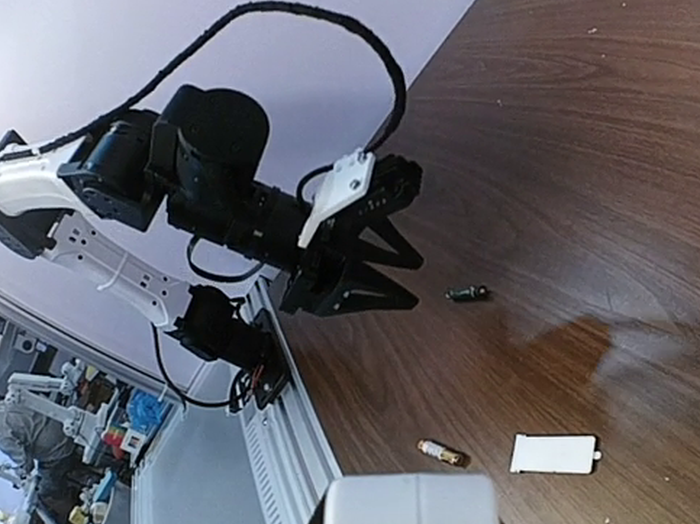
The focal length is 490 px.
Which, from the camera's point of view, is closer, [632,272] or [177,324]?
[632,272]

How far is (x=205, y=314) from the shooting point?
62.3cm

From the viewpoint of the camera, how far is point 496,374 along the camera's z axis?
0.356 m

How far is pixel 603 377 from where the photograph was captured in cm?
28.1

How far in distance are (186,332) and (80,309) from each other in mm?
330

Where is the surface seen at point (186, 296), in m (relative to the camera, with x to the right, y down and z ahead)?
(-0.213, 0.045, 0.616)

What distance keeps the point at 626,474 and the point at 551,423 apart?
2.67 inches

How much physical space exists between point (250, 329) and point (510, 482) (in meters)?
0.456

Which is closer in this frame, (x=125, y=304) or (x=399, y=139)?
(x=399, y=139)

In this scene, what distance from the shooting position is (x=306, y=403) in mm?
556

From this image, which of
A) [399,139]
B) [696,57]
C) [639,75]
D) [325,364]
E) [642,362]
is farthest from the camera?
[399,139]

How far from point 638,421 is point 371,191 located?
0.219 meters

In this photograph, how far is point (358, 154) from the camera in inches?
12.76

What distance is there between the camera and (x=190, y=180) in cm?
30.4

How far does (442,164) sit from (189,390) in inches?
25.55

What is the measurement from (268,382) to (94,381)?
108.9 cm

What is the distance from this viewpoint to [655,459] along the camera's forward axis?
22.4 centimetres

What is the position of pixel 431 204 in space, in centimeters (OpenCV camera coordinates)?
(9.2, -6.5, 54.9)

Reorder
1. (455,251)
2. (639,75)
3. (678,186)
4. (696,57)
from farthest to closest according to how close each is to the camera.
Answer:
(455,251), (639,75), (696,57), (678,186)

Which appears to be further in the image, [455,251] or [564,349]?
[455,251]

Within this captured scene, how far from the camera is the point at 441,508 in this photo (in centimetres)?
7.4

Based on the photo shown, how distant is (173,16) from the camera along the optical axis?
688mm

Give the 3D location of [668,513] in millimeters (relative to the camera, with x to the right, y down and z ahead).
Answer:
(167, 139, 202)
